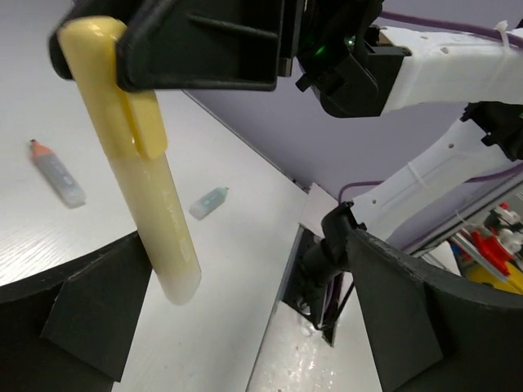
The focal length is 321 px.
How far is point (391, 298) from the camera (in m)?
0.10
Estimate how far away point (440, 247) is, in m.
1.08
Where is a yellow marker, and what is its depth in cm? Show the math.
Position in the image: (150, 205)
Endpoints: (86, 18), (197, 286)
Size in pixels = √((197 - 86)² + (286 - 18)²) = 290 px
True size ≈ 11.2 cm
Distance from the camera = focal length · true size / size in pixels = 321 · 11.2 / 290 = 12.4 cm
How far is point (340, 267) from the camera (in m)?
0.51
